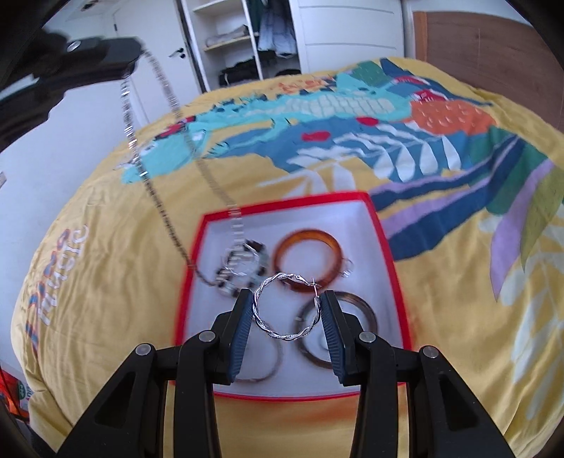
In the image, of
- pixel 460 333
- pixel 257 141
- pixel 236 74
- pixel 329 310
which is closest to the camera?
pixel 329 310

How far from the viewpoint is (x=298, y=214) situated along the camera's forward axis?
0.860 ft

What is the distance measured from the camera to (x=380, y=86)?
59.2 cm

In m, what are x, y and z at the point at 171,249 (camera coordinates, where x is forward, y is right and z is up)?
(0.286, -0.169, -0.014)

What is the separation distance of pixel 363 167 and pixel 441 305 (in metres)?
0.22

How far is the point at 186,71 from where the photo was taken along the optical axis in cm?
133.5

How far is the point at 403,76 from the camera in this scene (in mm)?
535

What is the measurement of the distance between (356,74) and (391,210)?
84.6cm

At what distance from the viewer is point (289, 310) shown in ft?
0.68

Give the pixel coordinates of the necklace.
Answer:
(169, 95)

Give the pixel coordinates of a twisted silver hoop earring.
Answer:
[286,310]

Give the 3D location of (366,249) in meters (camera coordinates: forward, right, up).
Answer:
(0.227, 0.087, -0.010)

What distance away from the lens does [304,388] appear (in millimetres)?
159

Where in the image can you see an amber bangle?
[308, 261]

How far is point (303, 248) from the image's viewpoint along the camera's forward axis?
0.810 ft

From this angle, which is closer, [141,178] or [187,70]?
[141,178]

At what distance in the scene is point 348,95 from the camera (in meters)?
0.59

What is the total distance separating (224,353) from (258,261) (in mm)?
173

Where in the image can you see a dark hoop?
[369,316]

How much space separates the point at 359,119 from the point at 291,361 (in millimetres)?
498

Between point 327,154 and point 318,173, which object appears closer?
point 318,173

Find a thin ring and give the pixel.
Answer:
(273,371)
